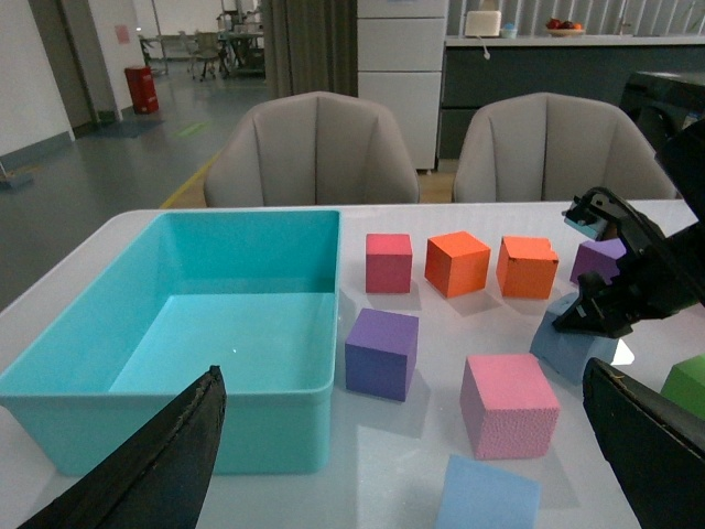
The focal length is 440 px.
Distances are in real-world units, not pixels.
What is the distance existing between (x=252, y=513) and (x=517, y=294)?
0.401 metres

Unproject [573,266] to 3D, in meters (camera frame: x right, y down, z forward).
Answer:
(0.323, -0.007, 0.639)

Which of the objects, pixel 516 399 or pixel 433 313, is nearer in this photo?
pixel 516 399

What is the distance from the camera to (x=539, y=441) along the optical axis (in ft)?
1.146

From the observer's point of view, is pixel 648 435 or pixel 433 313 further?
pixel 433 313

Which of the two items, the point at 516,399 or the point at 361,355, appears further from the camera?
the point at 361,355

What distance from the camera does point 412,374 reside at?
17.46 inches

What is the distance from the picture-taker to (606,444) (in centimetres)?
9.1

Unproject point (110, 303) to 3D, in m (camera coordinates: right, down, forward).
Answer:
(-0.244, 0.033, 0.442)

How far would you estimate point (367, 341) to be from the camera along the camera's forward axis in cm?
39.9

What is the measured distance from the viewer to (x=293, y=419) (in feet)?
1.016

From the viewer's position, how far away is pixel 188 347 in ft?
1.610

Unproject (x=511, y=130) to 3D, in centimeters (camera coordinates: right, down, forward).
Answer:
(36.5, -32.1, 100.2)

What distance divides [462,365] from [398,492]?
16.4 cm

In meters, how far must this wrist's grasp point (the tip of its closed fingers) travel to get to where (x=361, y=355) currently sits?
0.302

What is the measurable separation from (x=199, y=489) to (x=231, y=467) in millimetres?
288

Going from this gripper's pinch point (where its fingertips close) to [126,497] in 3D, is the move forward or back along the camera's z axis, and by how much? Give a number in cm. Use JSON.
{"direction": "back", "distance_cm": 3.7}

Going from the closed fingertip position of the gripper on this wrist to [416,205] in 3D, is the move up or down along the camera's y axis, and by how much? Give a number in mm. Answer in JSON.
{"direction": "up", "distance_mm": 149}

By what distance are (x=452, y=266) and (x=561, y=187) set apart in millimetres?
642

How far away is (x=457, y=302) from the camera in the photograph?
1.857 feet

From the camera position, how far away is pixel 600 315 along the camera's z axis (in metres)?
0.375

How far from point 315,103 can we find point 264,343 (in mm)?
721

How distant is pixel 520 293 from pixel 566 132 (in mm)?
634

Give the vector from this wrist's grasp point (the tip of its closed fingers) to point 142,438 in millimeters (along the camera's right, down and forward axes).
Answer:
(-45, 8, -26)

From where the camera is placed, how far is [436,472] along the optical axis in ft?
1.163

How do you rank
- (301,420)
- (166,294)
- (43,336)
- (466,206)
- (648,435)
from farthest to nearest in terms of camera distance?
(466,206)
(166,294)
(43,336)
(301,420)
(648,435)

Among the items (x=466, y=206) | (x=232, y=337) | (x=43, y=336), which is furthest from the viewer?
(x=466, y=206)
